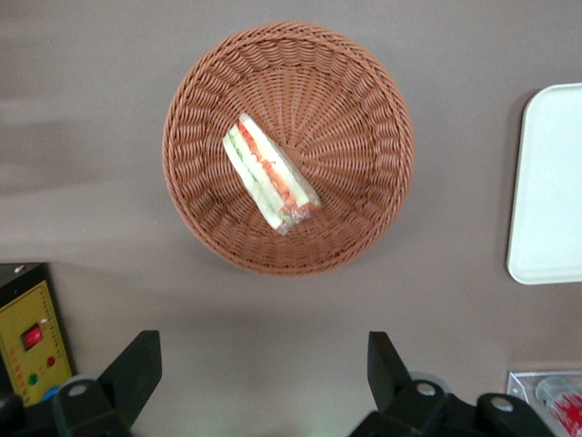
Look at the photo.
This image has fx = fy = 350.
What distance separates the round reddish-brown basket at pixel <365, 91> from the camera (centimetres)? 40.7cm
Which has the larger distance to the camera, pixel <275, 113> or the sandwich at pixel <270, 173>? pixel <275, 113>
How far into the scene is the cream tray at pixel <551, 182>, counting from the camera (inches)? 18.3in
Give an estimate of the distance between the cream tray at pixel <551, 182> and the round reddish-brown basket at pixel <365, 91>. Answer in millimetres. 282mm
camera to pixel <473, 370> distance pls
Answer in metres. 0.556m
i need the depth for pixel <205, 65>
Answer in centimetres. 37.8cm
